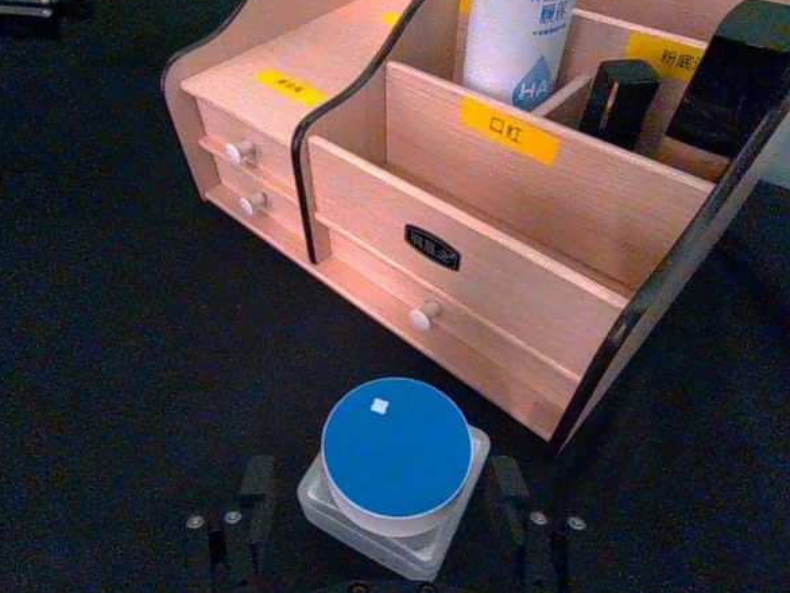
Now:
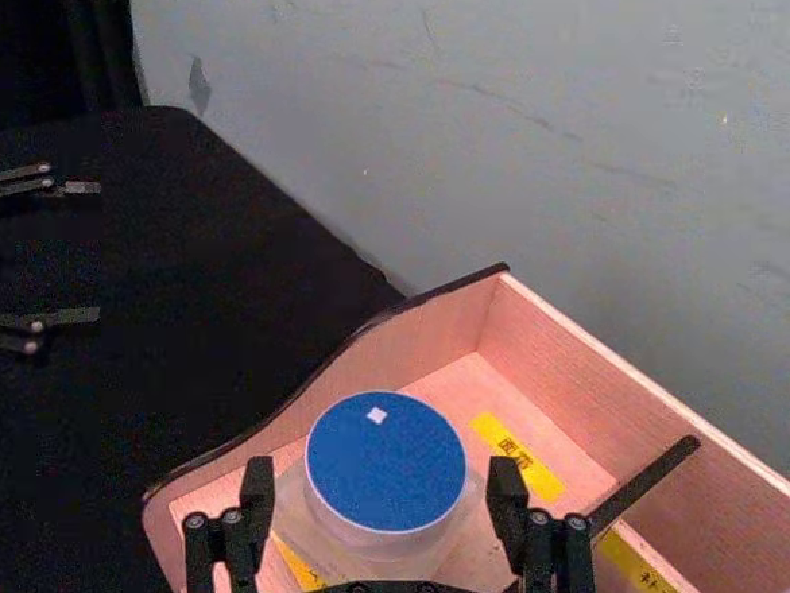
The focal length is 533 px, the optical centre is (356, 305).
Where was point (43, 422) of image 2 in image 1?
[64, 148]
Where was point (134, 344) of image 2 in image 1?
[115, 96]
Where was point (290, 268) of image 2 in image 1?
hidden
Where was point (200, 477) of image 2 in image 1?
[196, 62]
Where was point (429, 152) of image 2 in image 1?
out of view
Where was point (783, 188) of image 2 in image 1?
out of view
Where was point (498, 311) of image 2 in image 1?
out of view
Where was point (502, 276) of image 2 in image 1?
out of view
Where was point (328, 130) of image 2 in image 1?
out of view
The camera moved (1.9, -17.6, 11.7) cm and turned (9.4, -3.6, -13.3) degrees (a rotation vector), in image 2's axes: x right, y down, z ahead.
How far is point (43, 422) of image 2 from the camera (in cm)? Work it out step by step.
Match in image 1: (64, 148)
Lens distortion: small
Corrected for the turn = (64, 148) rotated by (-9.4, 3.6, 13.3) degrees = (148, 188)
Parallax in y = 188 - 422 = -234 px
Pixels from centre = 188 - 305 = -117 px
Depth = (focal length × move down - pixels from centre × move ahead) / parallax = (533 × (-17.6) - (-117) × 11.7) / (-234) = (-9380.8 - (-1368.9)) / (-234) = -8011.9 / (-234) = 34.2 cm
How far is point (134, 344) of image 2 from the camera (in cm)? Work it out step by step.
Match in image 1: (115, 96)
Lens distortion: small
Corrected for the turn = (115, 96) rotated by (-9.4, 3.6, 13.3) degrees = (206, 153)
Parallax in y = 153 - 344 = -191 px
Pixels from centre = 153 - 305 = -152 px
Depth = (focal length × move down - pixels from centre × move ahead) / parallax = (533 × (-17.6) - (-152) × 11.7) / (-191) = (-9380.8 - (-1778.4)) / (-191) = -7602.4 / (-191) = 39.8 cm
